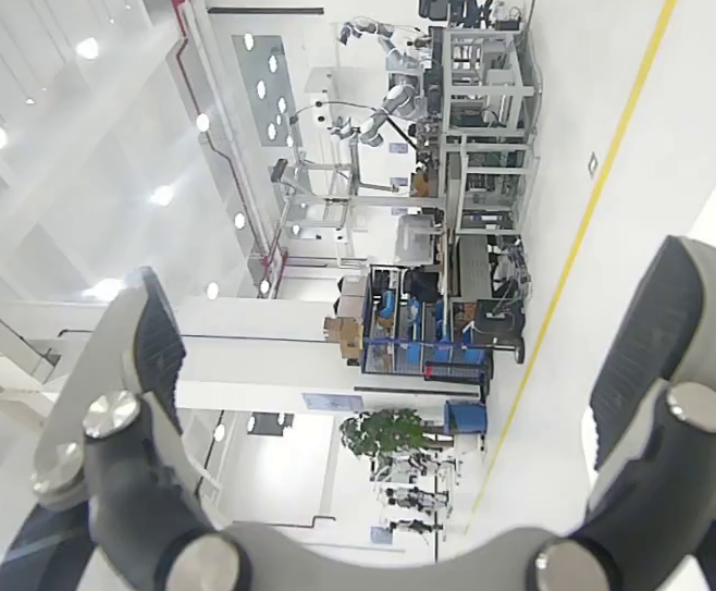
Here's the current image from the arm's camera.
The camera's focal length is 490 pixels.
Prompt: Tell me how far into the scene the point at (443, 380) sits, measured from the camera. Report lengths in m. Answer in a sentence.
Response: Its depth is about 5.17 m.

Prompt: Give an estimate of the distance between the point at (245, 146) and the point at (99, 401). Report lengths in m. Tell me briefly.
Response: Approximately 6.98 m.

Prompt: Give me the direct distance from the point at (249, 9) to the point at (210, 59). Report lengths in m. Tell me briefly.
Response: Around 1.06 m.

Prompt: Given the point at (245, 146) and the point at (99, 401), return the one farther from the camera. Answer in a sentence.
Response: My answer is the point at (245, 146).

